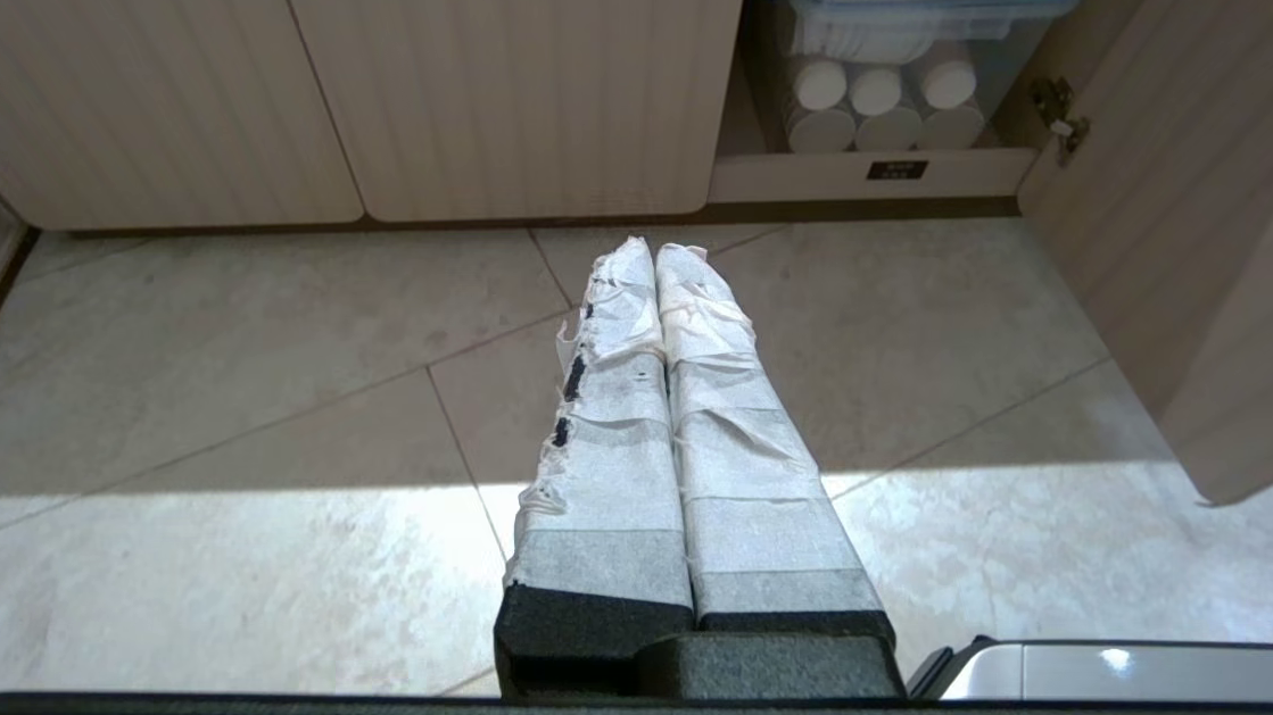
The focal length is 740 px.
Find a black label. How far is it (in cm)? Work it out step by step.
Position in the image: (891, 171)
Opposite edges: (869, 171), (924, 169)
Size in pixels = √((924 - 869)² + (171 - 169)²) = 55 px
True size ≈ 6.6 cm
Distance from the camera = focal length · true size / size in pixels = 740 · 6.6 / 55 = 88.8 cm
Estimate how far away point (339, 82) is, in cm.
73.5
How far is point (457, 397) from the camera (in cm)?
82.8
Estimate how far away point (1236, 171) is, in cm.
62.6
